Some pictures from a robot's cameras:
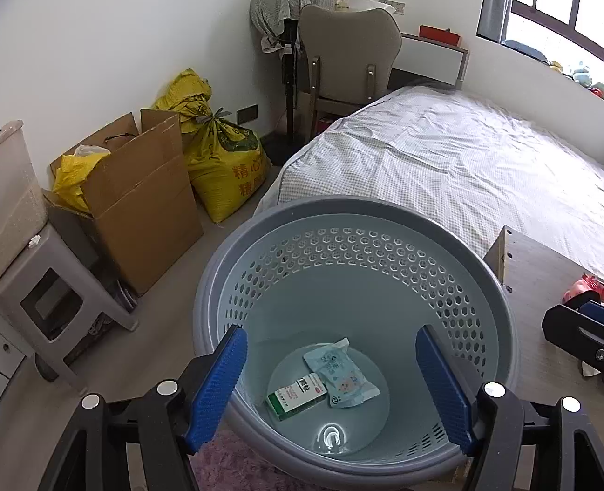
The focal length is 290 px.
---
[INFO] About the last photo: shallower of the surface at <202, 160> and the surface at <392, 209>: The surface at <392, 209>
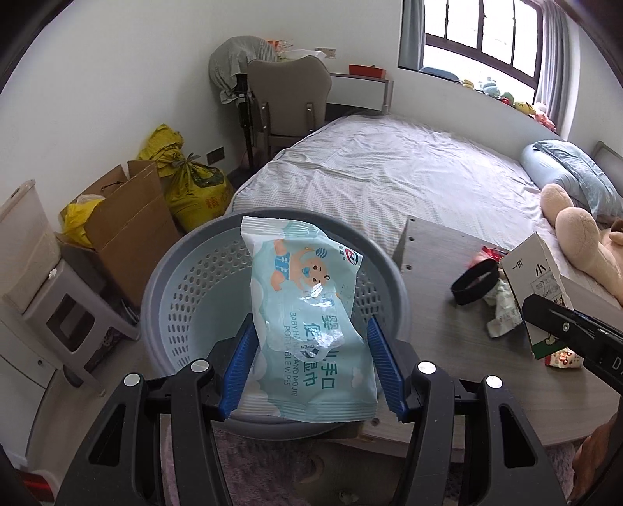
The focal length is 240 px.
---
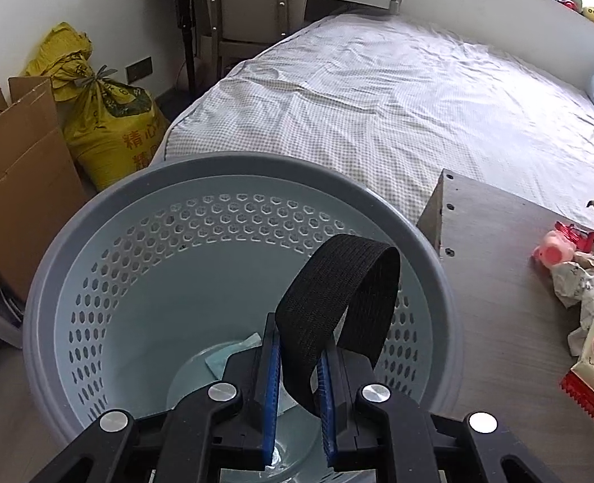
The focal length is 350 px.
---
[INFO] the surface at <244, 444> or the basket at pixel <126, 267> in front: The surface at <244, 444>
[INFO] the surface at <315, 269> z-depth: 12 centimetres
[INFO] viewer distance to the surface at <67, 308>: 18 centimetres
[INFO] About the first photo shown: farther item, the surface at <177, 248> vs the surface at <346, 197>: The surface at <177, 248>
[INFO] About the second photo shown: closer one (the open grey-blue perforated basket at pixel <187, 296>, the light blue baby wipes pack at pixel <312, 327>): The light blue baby wipes pack
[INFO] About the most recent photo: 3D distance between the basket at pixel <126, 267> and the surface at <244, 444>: 23 centimetres
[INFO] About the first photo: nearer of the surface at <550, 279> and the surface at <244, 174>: The surface at <550, 279>
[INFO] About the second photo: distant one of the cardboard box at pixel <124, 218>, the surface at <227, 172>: The surface at <227, 172>
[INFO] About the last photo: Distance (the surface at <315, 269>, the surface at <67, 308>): 17 centimetres
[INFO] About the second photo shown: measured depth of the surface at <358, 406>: 10 centimetres
